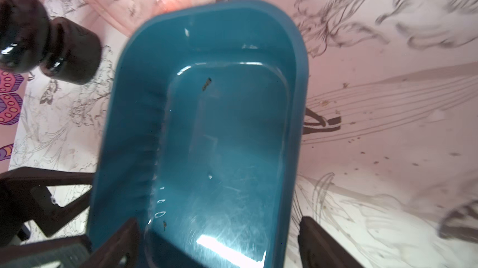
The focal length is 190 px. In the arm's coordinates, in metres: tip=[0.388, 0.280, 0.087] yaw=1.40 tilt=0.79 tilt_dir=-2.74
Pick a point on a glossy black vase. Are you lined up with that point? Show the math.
Glossy black vase: pixel (5, 23)
Going straight down, the gripper lands at: (260, 200)
Error right in the image ≈ -0.273 m
Error up in the image ≈ 0.178 m
Image right, in the arm's axes = (cos(yaw), sin(yaw)) = (cos(1.40), sin(1.40)) = (0.170, 0.985)
Image up, in the arm's axes = (-sin(yaw), cos(yaw)) = (-0.985, 0.170)
Move = error right × image right + error up × image up = -0.273 × (0.170, 0.985) + 0.178 × (-0.985, 0.170) = (-0.222, -0.239) m
Goal = tip + move = (0.388, 0.280) + (-0.222, -0.239) = (0.166, 0.041) m
Distance to move = √((-0.222)² + (-0.239)²) = 0.326 m
Lined up (within 0.02 m)? 0.326 ≥ 0.02, so no
